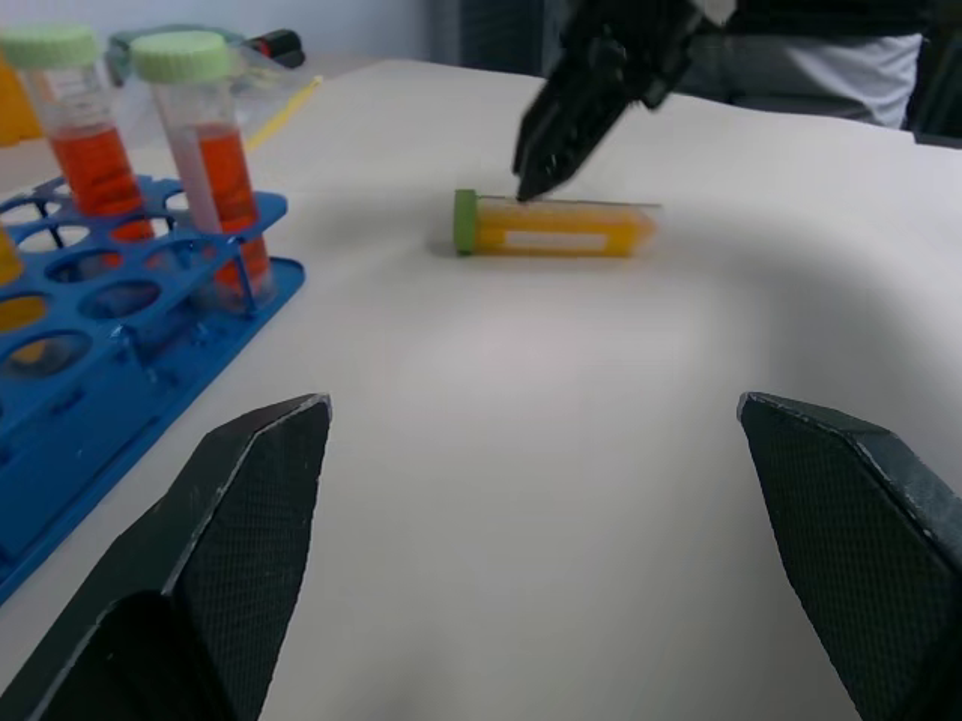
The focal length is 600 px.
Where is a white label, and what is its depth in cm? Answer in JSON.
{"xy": [516, 239], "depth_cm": 33.0}
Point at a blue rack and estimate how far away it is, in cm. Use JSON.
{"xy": [131, 338], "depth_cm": 21.0}
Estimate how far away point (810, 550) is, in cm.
8.0
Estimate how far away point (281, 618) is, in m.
0.08
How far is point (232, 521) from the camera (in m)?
0.07
